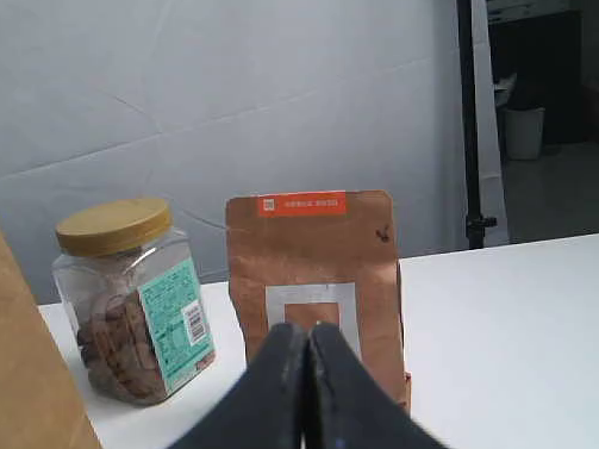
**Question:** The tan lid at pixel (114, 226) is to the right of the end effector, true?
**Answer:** no

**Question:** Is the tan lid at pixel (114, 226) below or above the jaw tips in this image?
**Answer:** The tan lid at pixel (114, 226) appears above the jaw tips in the image.

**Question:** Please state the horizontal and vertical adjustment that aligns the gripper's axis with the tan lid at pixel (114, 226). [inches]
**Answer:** Move the gripper 5.8 in to the left and 3.6 in down.

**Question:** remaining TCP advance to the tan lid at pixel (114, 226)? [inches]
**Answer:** That'd be 14.1 in.

